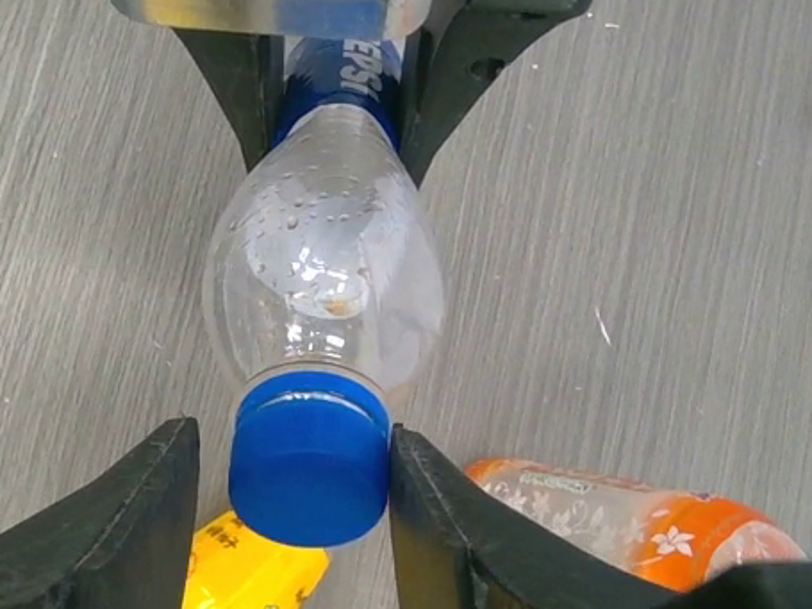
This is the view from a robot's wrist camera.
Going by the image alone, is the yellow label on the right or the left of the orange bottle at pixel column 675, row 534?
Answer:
left
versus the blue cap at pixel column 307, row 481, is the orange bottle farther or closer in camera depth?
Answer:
farther
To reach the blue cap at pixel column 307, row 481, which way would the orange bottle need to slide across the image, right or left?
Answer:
left
